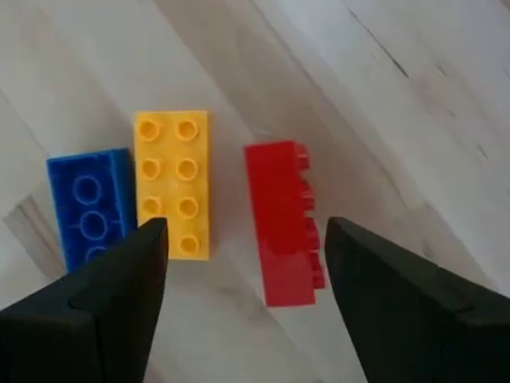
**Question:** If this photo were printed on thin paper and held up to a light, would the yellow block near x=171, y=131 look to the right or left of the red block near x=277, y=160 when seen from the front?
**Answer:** Left

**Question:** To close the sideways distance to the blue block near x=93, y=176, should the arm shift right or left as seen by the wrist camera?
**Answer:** Left

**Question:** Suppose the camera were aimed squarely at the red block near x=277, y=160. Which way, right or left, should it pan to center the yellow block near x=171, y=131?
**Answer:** Left

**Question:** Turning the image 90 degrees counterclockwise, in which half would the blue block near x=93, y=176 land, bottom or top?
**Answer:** Bottom

